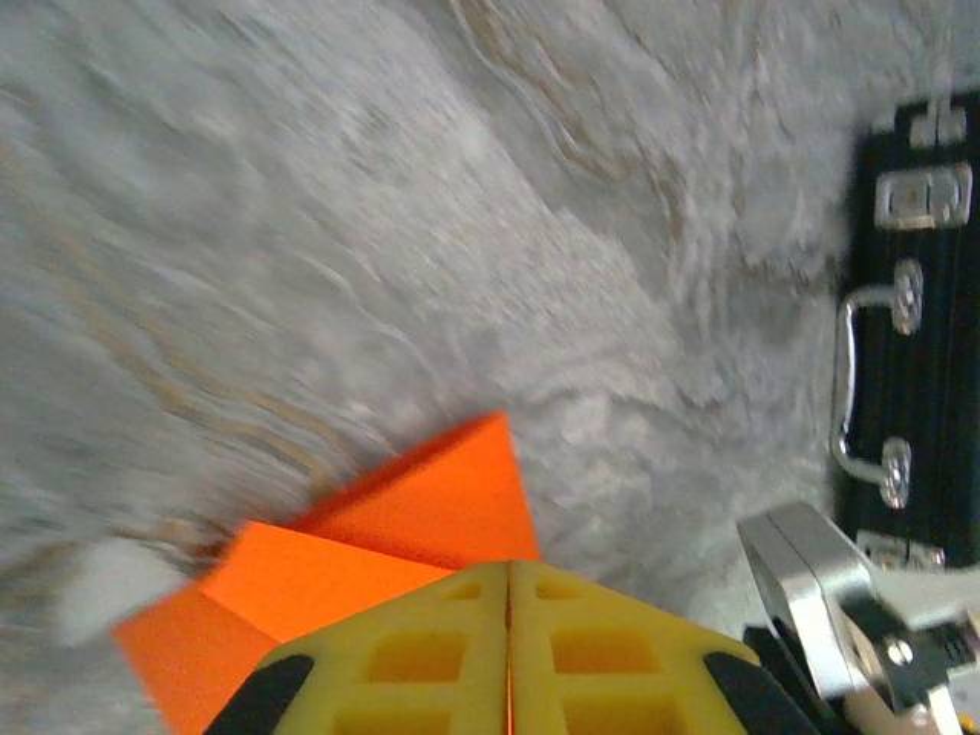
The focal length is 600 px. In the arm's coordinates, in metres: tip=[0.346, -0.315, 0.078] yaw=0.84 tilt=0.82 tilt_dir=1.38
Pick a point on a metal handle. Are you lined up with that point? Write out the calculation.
Metal handle: at (899, 297)
Where the gripper would land, going straight down: (336, 514)
Error right in the picture ~ 0.301 m
Error up in the picture ~ 0.059 m
Picture right, in the arm's axes = (cos(yaw), sin(yaw)) = (cos(0.84), sin(0.84)) = (0.667, 0.745)
Picture up, in the arm's axes = (-sin(yaw), cos(yaw)) = (-0.745, 0.667)
Move = error right * picture right + error up * picture up = 0.301 * (0.667, 0.745) + 0.059 * (-0.745, 0.667) = (0.157, 0.264) m
New position = tip + move = (0.346, -0.315) + (0.157, 0.264) = (0.503, -0.051) m
Distance to move = sqrt(0.157**2 + 0.264**2) = 0.307 m
Lined up (within 0.02 m)? 0.307 >= 0.02, so no
